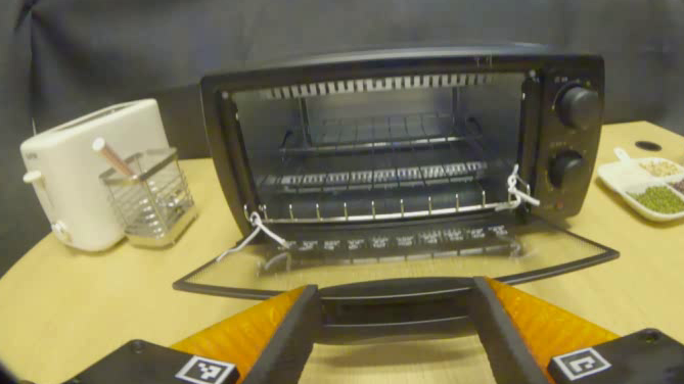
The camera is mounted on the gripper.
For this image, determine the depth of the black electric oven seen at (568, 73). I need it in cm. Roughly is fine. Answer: 20 cm.
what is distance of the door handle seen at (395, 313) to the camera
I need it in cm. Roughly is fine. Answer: 15 cm.
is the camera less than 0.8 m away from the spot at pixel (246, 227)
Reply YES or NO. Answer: YES.
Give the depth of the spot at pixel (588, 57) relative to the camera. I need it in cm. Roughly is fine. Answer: 19 cm.
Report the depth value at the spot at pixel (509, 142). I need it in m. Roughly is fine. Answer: 0.27 m.
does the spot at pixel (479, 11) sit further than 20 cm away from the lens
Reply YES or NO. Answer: YES.
